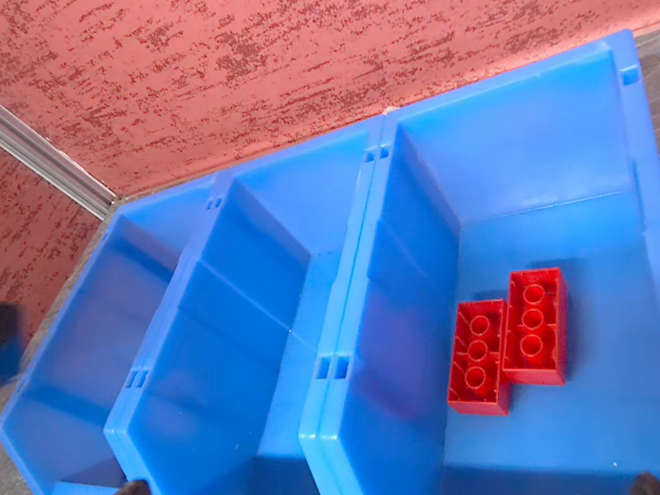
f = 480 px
Operator: For this photo, is the surface at (328, 287) or the surface at (422, 285) closer to the camera?
Robot: the surface at (422, 285)
Operator: Can you tell if the surface at (76, 52) is more than 30 cm away from the camera? Reply YES or NO.
Robot: YES
Operator: Camera distance of the surface at (536, 173)?
Robot: 31.3 cm
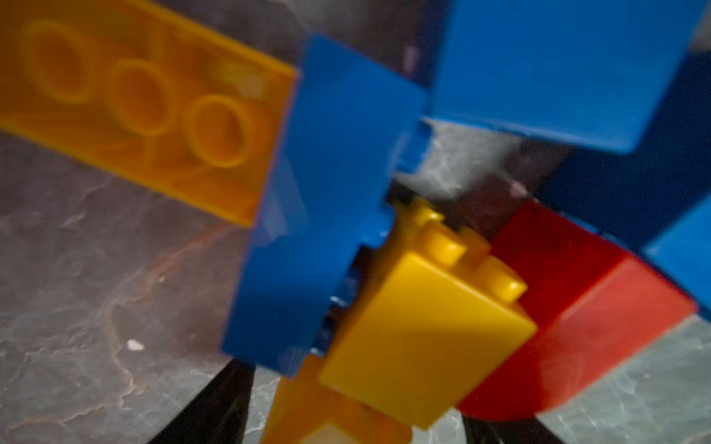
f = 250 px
Operator: For this photo, is the yellow brick seen at (427, 337) or the surface at (104, 415) closer to the camera?
Robot: the yellow brick seen at (427, 337)
Operator: Can you tell if the surface at (233, 368) is more than 12 cm away from the camera? Reply YES or NO.
Robot: NO
Operator: Camera distance of the surface at (523, 197)?
Robot: 7.3 cm
